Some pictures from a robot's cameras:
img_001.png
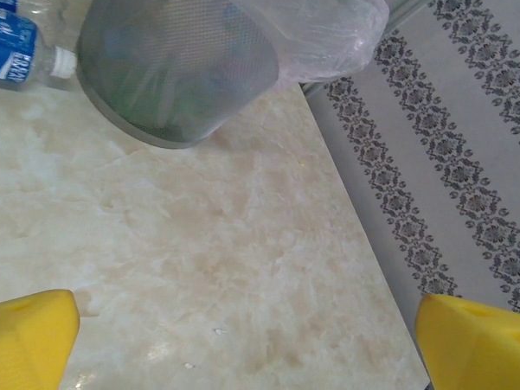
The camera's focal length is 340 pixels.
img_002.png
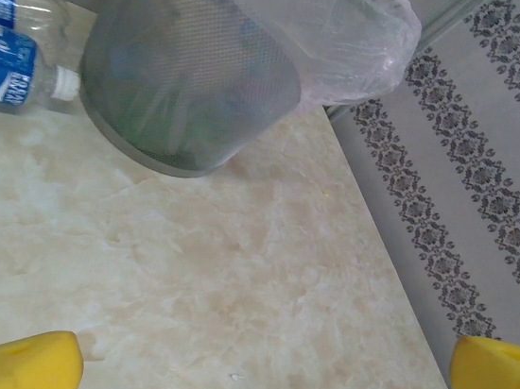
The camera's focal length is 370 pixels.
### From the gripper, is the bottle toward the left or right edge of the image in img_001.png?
left

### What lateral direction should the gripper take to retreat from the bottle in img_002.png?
right

